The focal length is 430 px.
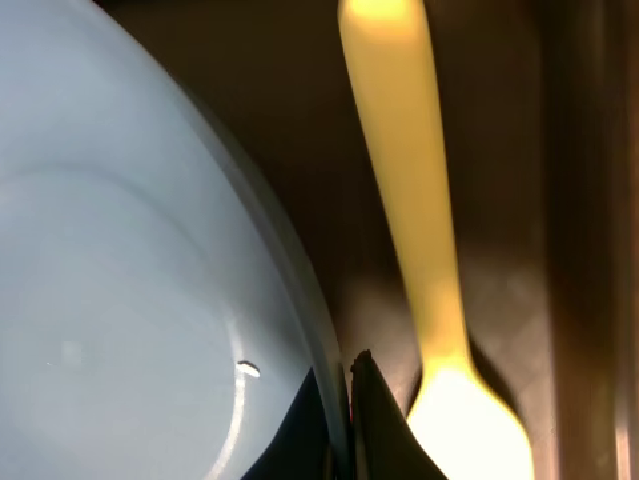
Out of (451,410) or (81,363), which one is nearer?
(451,410)

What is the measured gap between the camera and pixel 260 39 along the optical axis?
125 mm

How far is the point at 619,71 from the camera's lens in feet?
0.343

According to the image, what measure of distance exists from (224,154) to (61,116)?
5.2 cm

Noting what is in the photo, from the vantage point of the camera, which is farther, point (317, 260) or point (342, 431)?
point (317, 260)

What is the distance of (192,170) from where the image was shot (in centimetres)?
12.7

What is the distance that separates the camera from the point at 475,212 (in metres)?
0.116

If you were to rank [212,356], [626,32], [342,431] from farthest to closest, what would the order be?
[212,356] → [626,32] → [342,431]

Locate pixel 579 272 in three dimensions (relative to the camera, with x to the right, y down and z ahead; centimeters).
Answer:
(6.9, 0.9, 11.2)

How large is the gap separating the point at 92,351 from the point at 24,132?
73mm

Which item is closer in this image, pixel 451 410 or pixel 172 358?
pixel 451 410

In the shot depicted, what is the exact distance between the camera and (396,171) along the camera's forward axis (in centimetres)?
11.4

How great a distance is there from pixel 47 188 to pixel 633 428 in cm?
18.6

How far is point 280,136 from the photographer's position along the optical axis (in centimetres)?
12.7

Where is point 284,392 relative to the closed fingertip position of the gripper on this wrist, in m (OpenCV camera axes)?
(-0.013, 0.011, 0.033)

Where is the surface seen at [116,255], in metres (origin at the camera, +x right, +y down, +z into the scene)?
(-0.064, 0.005, 0.137)

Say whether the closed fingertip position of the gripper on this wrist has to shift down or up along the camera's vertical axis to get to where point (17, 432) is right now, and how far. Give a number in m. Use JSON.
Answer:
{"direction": "down", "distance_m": 0.034}

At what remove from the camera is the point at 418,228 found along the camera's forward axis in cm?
11.5

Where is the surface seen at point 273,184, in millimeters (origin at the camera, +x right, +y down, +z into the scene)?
(-13, -16, 128)

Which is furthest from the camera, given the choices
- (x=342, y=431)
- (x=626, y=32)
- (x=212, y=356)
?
(x=212, y=356)

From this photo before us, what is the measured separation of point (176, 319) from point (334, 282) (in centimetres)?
5.1

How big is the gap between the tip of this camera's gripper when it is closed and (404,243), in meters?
0.044

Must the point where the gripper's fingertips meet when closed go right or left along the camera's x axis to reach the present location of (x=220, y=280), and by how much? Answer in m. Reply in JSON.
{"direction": "left", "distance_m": 0.032}

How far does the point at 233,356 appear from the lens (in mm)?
133

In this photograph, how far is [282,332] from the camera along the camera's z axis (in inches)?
4.97

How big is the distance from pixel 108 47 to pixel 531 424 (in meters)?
0.161
